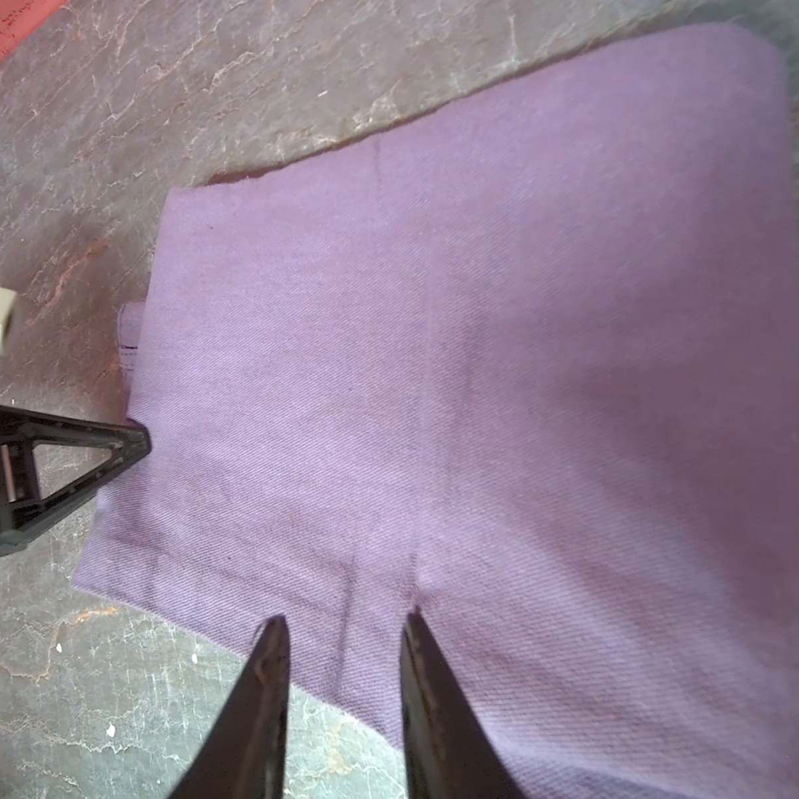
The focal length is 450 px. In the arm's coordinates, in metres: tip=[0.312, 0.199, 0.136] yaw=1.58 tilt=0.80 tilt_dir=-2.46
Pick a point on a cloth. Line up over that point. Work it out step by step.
Cloth: pixel (472, 401)
Where the gripper would land: (458, 569)
Gap right in the image ≈ 0.006 m
Gap up in the image ≈ 0.057 m
Image right, in the arm's axes = (cos(yaw), sin(yaw)) = (cos(1.58), sin(1.58)) = (-0.009, 1.000)
Image up, in the arm's axes = (-sin(yaw), cos(yaw)) = (-1.000, -0.009)
Move = gap right × image right + gap up × image up = 0.006 × (-0.009, 1.000) + 0.057 × (-1.000, -0.009) = (-0.057, 0.005) m
Target = tip + move = (0.312, 0.199) + (-0.057, 0.005) = (0.255, 0.204) m
Distance to move = √((-0.057)² + 0.005²) = 0.057 m
Lined up to begin with (within 0.02 m)? 0.057 ≥ 0.02, so no
